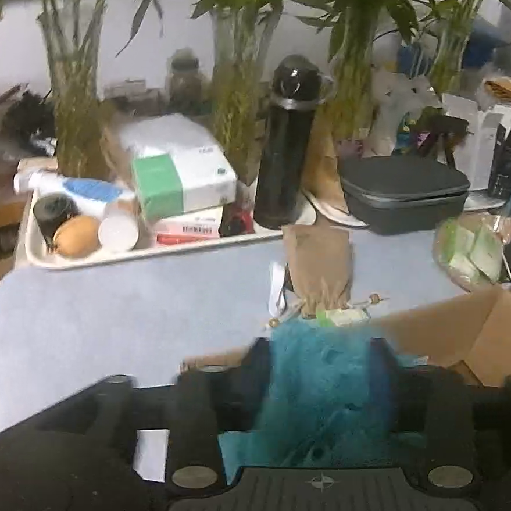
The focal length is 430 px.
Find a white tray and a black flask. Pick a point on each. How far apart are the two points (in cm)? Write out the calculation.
White tray: at (35, 249), depth ≈ 47.9 cm
Black flask: at (297, 78), depth ≈ 50.5 cm
Gap across the image ≈ 40.5 cm
Depth gap = 50.5 − 47.9 = 2.6 cm
Distance = √(gap across the image² + depth gap²) = √(40.5² + 2.6²) = 40.6 cm
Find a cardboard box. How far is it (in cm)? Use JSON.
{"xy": [485, 335], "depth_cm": 34.7}
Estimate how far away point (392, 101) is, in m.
0.83
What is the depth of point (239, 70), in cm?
59.9
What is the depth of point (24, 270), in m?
0.46
